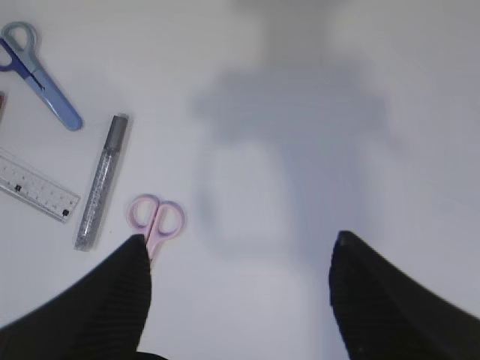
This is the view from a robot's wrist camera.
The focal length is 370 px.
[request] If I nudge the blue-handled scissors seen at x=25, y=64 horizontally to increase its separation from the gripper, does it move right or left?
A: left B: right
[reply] A
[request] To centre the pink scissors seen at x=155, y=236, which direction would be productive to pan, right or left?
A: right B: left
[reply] B
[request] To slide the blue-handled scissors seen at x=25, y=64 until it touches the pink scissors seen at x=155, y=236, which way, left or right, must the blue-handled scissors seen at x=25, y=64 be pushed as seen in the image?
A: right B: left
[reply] A
